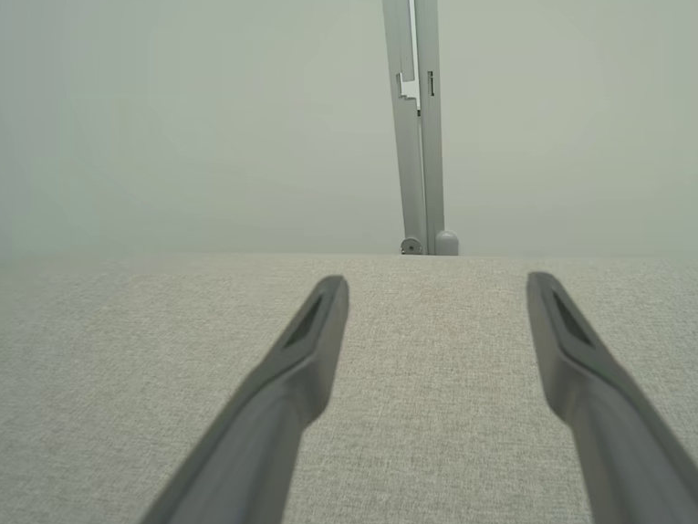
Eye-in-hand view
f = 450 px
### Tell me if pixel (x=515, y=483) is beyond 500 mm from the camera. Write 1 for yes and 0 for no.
0

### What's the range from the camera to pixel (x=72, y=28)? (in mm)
About 756 mm from the camera.

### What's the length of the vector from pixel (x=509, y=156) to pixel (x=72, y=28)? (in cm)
It comes to 71.8 cm.

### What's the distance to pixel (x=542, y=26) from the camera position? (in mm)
Roughly 570 mm.

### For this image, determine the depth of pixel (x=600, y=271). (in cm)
Close to 37.7 cm.

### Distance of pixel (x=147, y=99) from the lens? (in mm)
Pixel (x=147, y=99) sits about 781 mm away.

